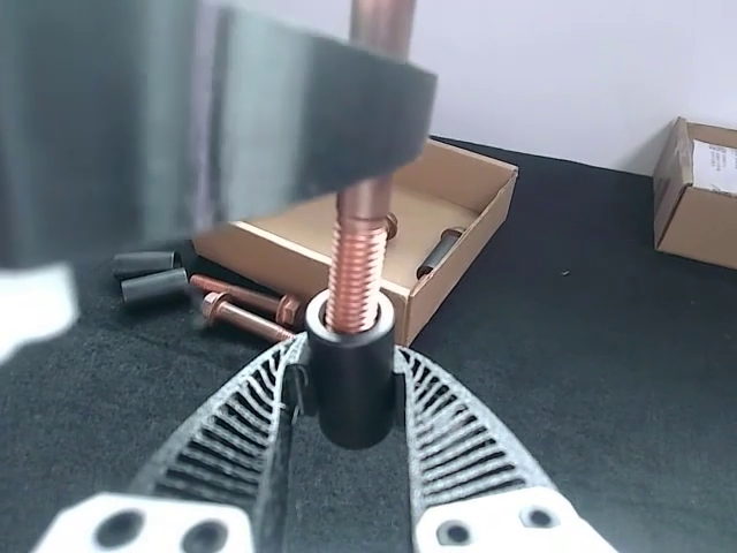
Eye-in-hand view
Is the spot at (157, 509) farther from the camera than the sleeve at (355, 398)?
No
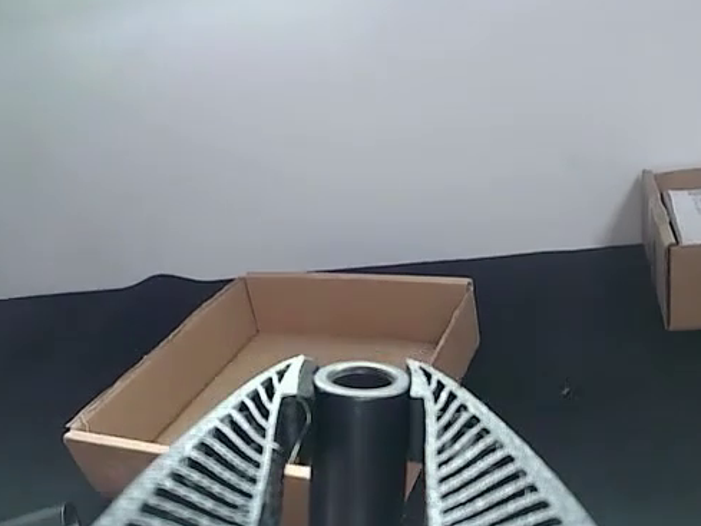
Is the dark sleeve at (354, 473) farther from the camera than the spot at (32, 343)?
No
